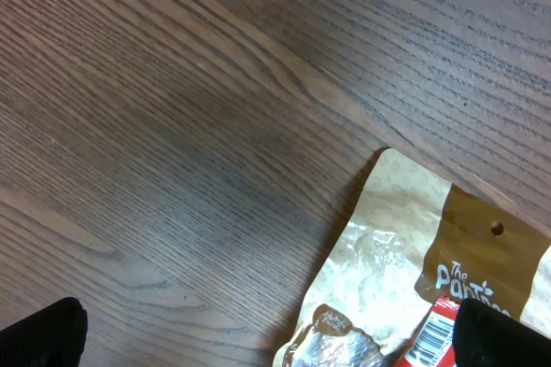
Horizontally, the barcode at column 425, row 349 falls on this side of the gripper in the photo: right
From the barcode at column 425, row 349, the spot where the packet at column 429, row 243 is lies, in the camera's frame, 0.3 centimeters right, 5.6 centimeters up and 0.2 centimeters forward.
